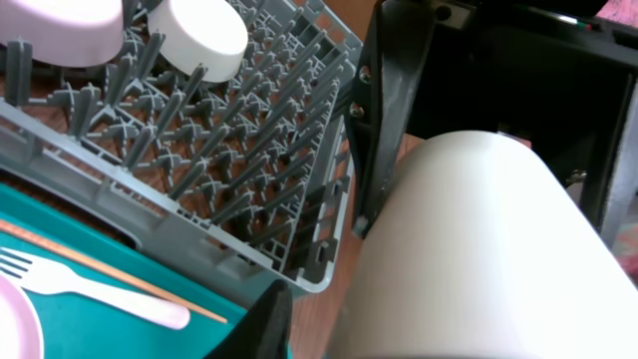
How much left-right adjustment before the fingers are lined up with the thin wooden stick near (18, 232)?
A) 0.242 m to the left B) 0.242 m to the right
A)
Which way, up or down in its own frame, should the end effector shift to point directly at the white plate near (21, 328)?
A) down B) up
A)
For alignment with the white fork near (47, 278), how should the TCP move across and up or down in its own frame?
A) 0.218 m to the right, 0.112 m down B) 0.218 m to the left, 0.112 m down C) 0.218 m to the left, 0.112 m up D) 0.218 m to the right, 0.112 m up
B)
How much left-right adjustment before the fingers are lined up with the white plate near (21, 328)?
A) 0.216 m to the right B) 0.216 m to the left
B)
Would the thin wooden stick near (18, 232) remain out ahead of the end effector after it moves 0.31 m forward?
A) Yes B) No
B)
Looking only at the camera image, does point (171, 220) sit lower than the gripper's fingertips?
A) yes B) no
B)
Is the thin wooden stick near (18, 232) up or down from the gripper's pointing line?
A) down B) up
A)
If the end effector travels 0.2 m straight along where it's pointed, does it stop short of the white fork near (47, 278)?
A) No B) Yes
A)
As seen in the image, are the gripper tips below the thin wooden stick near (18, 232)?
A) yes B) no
A)
